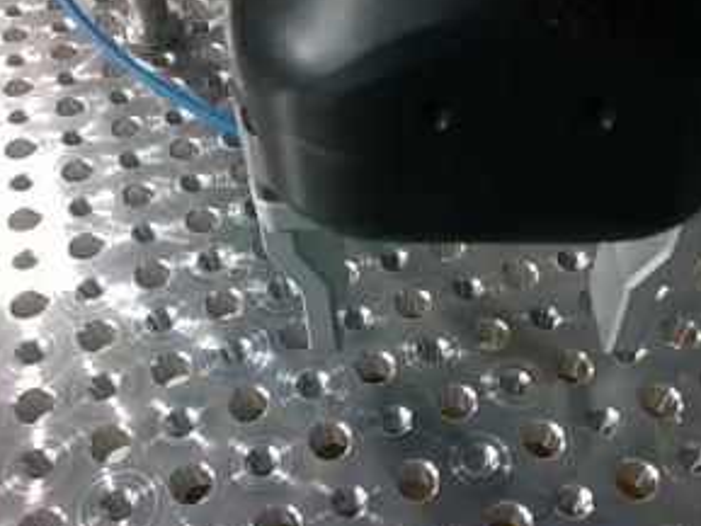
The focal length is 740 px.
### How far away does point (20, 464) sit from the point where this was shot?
0.156 meters

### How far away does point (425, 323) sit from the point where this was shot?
0.172 meters

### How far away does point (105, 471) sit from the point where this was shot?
0.154 meters

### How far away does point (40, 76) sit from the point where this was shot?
0.238 meters

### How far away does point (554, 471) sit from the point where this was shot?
0.147 meters

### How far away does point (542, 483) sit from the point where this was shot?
0.145 meters

